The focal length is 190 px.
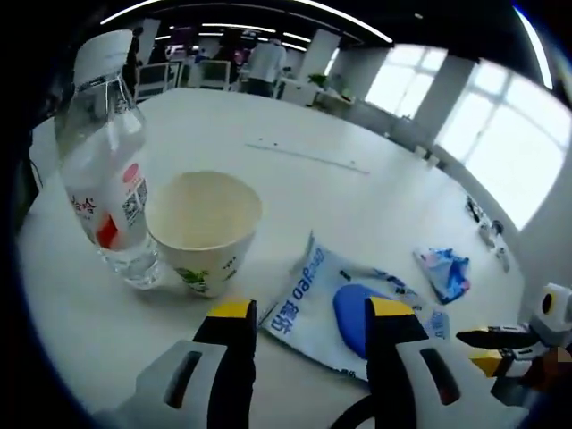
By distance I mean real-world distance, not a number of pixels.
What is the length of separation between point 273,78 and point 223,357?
9.283 ft

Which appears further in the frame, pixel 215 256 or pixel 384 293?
pixel 384 293

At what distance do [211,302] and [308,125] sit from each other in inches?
23.09

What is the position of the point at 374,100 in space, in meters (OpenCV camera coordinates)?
(1.556, -2.625, 3.366)

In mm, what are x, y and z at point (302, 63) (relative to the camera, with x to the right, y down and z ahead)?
(-47, -4398, 4013)

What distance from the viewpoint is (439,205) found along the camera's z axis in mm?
523

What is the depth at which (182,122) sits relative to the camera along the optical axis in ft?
1.089

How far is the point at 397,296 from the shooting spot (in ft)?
0.630

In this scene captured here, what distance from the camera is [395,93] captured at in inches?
109.96

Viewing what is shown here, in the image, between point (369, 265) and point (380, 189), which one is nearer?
point (369, 265)

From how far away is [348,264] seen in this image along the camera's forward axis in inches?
7.74

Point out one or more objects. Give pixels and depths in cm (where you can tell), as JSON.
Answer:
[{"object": "small blue packet", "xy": [444, 273], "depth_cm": 21.3}, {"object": "clear water bottle", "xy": [103, 171]}, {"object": "cream paper cup", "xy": [203, 223]}, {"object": "white table", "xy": [340, 189], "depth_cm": 33.1}]

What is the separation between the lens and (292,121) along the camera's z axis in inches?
21.85

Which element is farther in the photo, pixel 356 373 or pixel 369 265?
pixel 369 265

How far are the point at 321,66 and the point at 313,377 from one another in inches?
235.60

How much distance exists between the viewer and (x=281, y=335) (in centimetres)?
12.1

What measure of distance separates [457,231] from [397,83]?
12.491ft

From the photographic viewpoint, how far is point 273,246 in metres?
0.196
